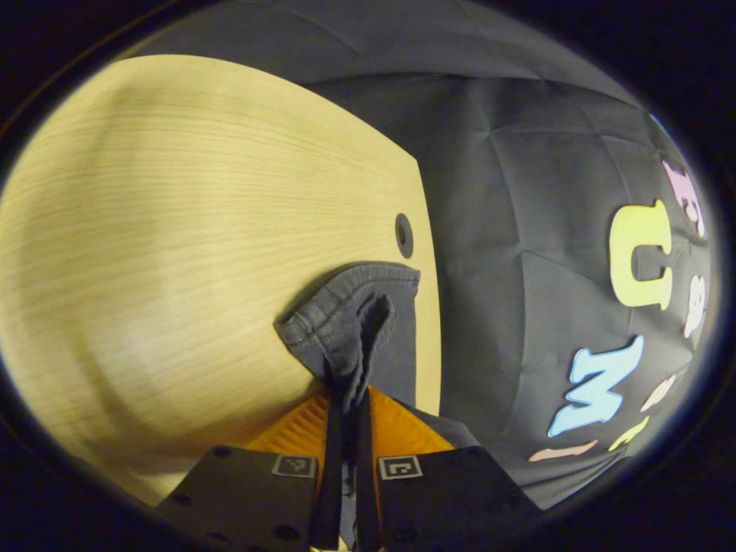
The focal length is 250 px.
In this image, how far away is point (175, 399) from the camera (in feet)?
0.211

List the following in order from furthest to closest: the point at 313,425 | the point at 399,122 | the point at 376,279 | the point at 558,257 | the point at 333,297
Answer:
the point at 399,122 → the point at 558,257 → the point at 376,279 → the point at 333,297 → the point at 313,425

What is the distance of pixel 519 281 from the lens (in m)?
0.545

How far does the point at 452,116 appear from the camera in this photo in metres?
0.600

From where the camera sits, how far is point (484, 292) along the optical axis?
1.903ft

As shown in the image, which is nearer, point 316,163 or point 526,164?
point 316,163

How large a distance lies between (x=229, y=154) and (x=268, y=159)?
0.091ft

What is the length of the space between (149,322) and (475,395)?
29.57 inches

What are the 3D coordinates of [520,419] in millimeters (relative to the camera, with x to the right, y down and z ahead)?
(485, 494, 520)

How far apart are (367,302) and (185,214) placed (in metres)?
0.134

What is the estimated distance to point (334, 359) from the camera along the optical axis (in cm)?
13.8

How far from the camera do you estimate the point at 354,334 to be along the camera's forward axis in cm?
15.1

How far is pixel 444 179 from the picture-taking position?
0.622 m

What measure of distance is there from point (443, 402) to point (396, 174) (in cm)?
68.4

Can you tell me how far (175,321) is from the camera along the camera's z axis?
0.238 feet

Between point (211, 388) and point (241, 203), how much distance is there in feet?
0.331

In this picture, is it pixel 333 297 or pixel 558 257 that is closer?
pixel 333 297

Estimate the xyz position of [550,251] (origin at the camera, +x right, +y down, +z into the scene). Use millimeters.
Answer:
(478, -76, 509)

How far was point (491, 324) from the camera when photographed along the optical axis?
1.874ft

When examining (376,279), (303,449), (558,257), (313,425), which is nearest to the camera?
(303,449)

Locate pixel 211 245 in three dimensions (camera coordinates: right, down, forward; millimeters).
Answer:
(-68, -16, 91)

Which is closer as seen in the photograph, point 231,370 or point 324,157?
point 231,370

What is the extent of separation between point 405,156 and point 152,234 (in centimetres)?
39.6
